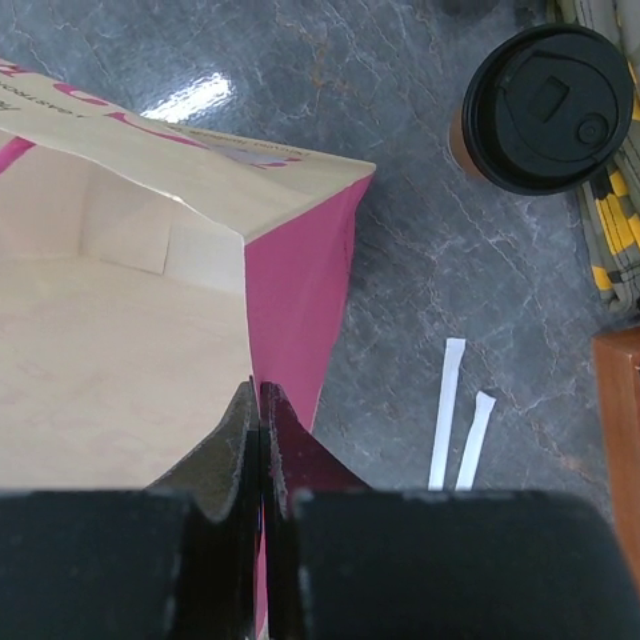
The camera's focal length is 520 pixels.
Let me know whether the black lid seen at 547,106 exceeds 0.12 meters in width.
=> No
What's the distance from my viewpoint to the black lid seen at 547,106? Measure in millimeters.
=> 274 millimeters from the camera.
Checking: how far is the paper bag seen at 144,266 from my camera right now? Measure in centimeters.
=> Depth: 37 centimeters.
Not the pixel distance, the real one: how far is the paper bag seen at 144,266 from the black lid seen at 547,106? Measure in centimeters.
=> Close to 26 centimeters.
